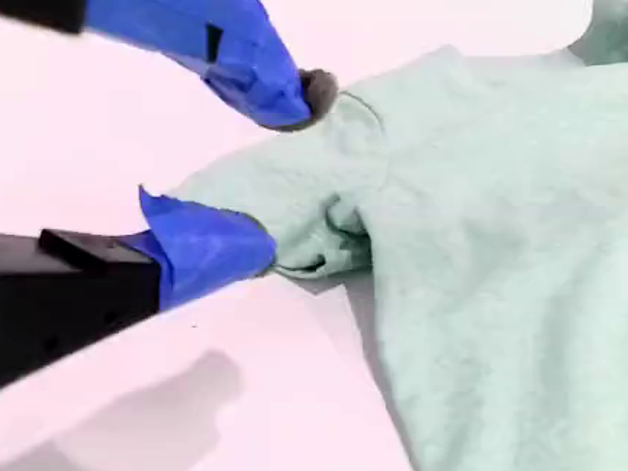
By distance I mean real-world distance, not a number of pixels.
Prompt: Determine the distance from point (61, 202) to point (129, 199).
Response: 2.1 centimetres

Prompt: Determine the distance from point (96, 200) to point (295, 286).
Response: 7.8 centimetres

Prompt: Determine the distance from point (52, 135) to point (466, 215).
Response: 15.5 centimetres

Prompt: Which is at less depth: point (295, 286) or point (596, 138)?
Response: Point (295, 286)

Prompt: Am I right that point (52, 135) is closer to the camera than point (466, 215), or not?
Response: No

